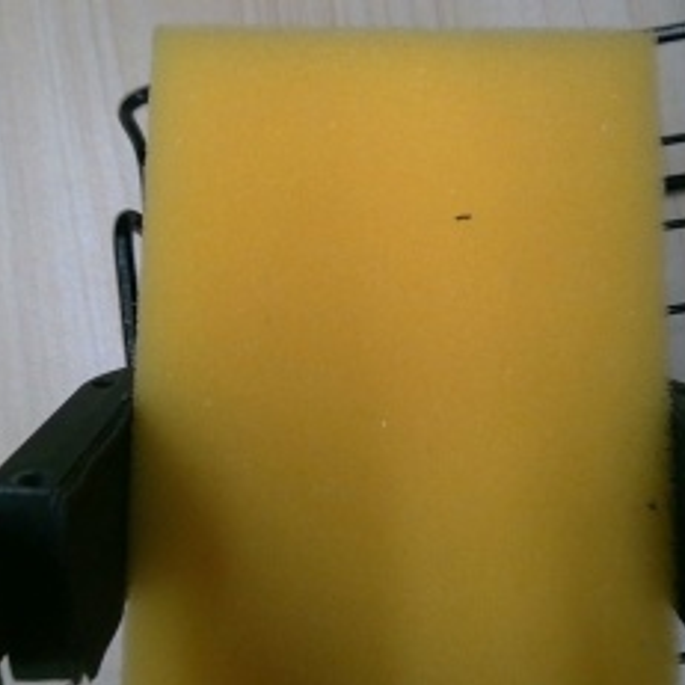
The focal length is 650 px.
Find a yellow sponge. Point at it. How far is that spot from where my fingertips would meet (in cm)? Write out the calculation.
Where the fingertips would meet: pixel (370, 393), depth ≈ 11.2 cm
Yellow sponge: pixel (401, 508), depth ≈ 8.0 cm
Forward = object depth - fingertip depth = 8.0 - 11.2 = -3.2 cm
Right of the fingertips ≈ 0.1 cm
Down from the fingertips ≈ 1.2 cm
Total distance = sqrt(forward^2 + right^2 + down^2) = sqrt((-3.2)^2 + 0.1^2 + 1.2^2) = 3.4 cm
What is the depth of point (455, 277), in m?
0.082
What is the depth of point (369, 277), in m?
0.082
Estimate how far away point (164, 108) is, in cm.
8.4
